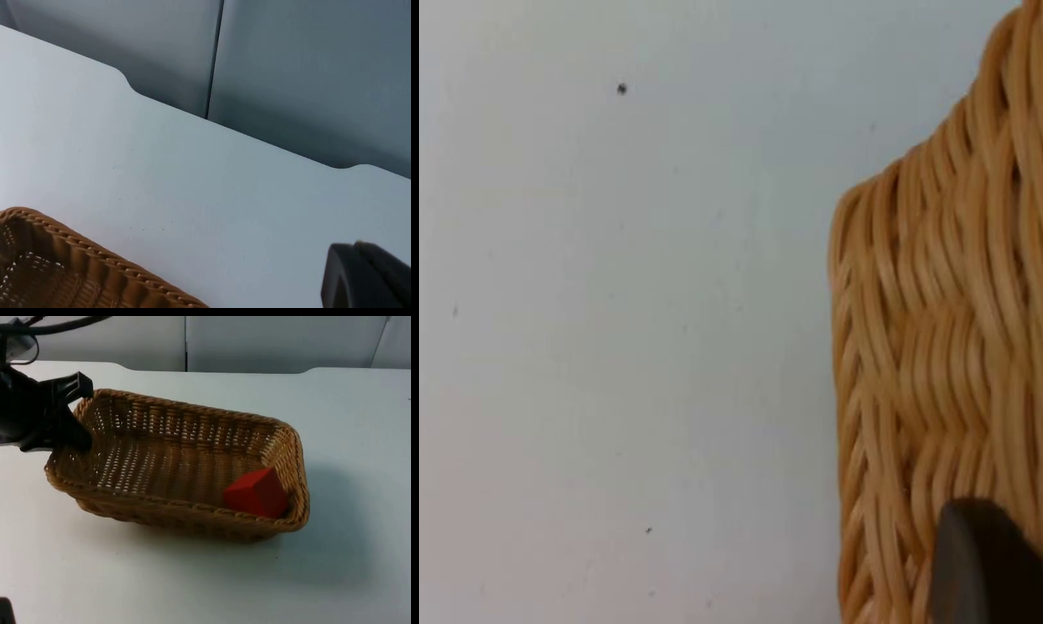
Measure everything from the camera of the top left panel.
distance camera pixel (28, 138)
Around 58.8 centimetres.

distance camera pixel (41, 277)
Around 48.4 centimetres.

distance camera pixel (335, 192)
Around 58.8 centimetres.

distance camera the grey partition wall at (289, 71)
Around 56.3 centimetres.

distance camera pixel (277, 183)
Around 58.7 centimetres.

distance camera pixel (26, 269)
Around 48.7 centimetres.

